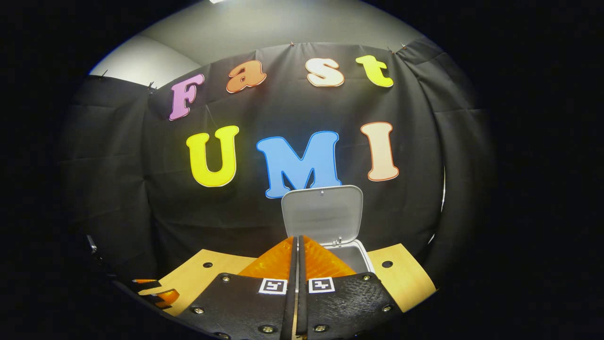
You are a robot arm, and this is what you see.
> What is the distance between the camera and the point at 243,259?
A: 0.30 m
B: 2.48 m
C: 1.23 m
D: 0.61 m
D
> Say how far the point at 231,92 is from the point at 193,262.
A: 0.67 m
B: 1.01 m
B
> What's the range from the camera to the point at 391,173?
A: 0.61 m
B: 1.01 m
A
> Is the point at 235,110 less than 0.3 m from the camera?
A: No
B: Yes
A
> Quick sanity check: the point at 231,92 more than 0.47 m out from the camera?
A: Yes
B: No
A
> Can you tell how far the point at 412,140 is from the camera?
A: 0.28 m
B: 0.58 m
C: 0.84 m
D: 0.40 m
B
